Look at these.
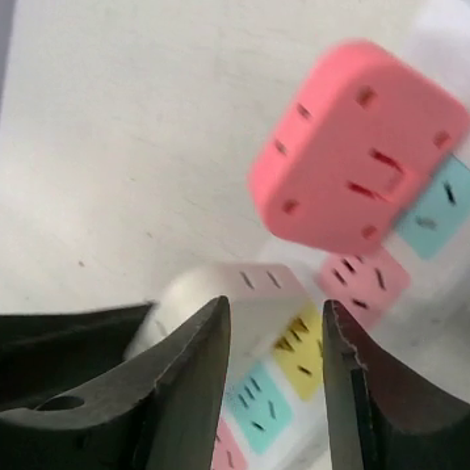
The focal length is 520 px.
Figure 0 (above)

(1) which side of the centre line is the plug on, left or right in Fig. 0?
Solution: right
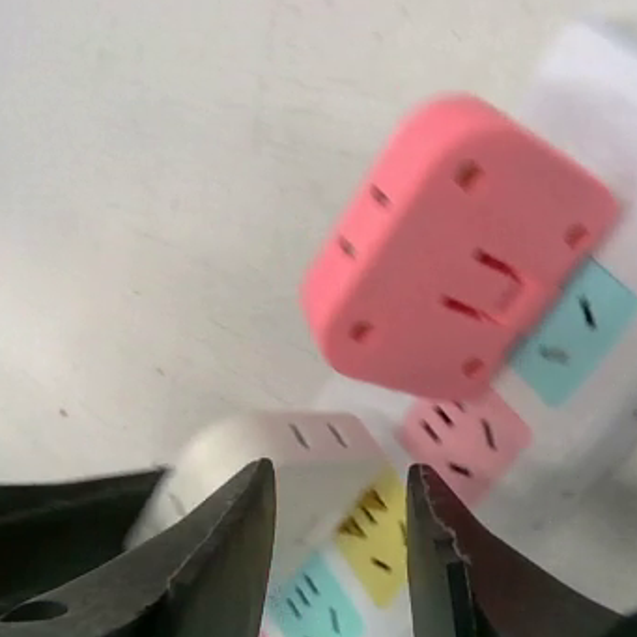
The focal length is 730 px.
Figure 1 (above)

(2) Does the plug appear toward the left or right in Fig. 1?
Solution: right
